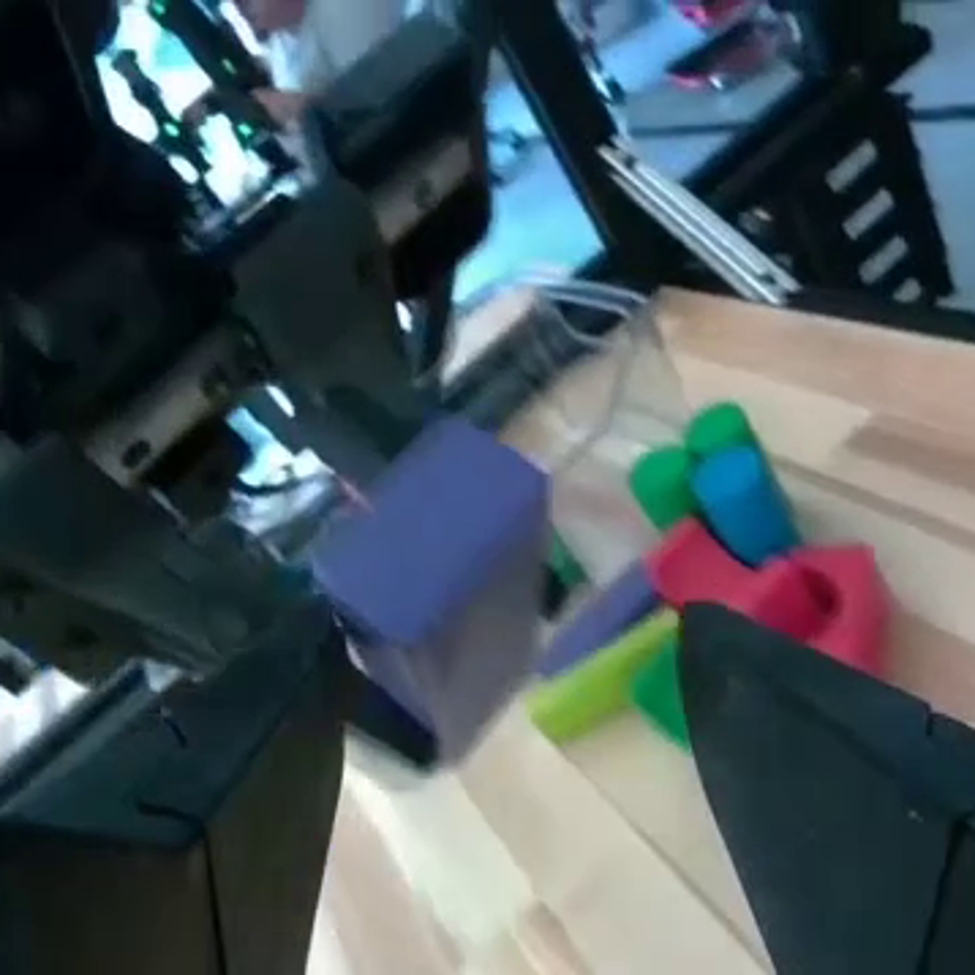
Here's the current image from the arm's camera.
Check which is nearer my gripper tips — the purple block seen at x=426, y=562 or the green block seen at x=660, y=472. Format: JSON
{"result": "purple block"}
